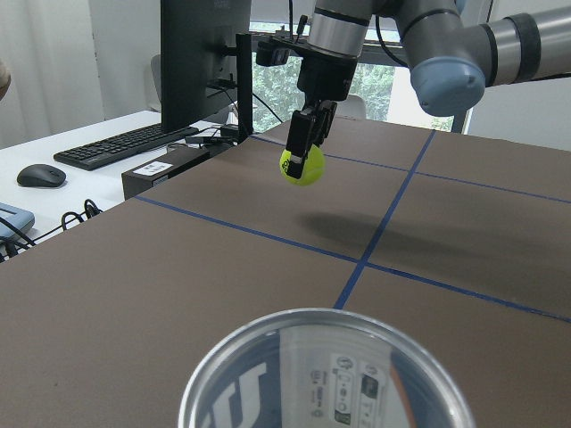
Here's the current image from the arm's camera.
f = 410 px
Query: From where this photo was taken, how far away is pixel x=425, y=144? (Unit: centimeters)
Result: 106.5 centimeters
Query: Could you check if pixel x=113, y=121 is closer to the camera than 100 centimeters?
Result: no
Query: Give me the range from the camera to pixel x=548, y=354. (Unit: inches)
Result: 16.8 inches
